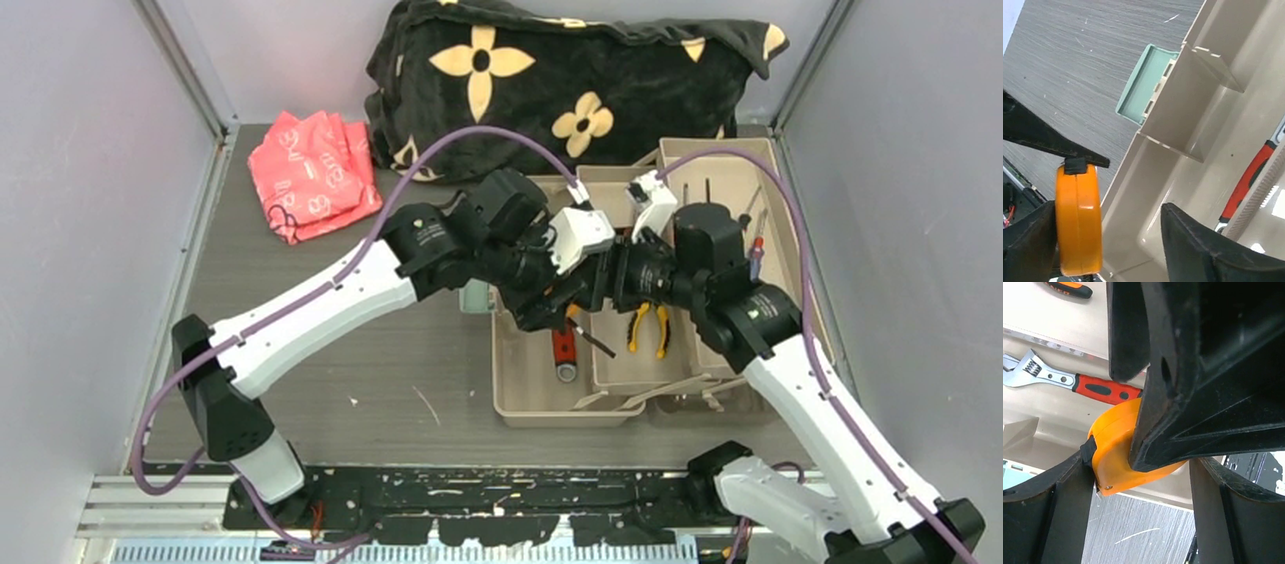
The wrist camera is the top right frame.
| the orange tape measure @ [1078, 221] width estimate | 0.8 inches |
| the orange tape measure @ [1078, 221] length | 2.0 inches |
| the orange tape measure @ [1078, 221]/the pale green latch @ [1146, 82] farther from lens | the pale green latch |
